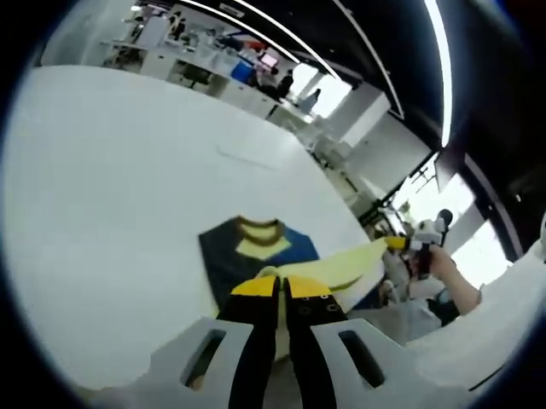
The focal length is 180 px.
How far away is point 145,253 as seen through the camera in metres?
0.221

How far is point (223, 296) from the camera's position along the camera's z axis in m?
0.256

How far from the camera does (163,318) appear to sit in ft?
0.572

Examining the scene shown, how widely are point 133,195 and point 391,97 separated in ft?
16.867

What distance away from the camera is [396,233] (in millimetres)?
822

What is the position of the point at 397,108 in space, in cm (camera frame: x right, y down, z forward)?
(316.3, -249.7, 367.1)

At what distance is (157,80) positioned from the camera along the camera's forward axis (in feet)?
2.108

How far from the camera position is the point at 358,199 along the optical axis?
2.536 meters

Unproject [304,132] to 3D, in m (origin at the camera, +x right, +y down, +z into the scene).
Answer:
(0.365, -1.041, 2.604)

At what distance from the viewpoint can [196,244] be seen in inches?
11.78

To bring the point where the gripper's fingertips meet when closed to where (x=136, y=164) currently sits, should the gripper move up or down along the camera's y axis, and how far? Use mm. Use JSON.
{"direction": "up", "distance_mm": 134}

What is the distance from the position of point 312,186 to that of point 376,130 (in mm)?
4879

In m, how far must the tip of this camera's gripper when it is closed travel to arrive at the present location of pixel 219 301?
0.191

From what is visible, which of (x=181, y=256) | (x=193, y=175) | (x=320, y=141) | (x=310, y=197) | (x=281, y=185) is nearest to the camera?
(x=181, y=256)

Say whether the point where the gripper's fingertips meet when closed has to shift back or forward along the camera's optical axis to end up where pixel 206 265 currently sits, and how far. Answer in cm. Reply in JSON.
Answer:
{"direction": "forward", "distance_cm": 15.4}

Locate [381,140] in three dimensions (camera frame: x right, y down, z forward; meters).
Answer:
(2.878, -1.722, 4.347)

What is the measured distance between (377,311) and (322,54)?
5.911 meters

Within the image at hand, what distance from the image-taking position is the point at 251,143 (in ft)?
2.486

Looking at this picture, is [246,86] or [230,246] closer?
[230,246]

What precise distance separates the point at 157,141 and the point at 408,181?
3.898ft

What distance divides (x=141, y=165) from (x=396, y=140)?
17.671ft

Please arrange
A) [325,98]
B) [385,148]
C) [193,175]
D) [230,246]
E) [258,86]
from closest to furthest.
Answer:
1. [230,246]
2. [193,175]
3. [258,86]
4. [385,148]
5. [325,98]

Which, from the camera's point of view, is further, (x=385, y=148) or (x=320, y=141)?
(x=385, y=148)

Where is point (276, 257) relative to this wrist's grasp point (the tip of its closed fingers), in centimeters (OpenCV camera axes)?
(-0.5, 7.7, 26.8)

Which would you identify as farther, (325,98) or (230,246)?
(325,98)

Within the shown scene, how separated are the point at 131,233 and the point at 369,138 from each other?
18.208 feet

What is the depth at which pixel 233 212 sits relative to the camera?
0.418 m
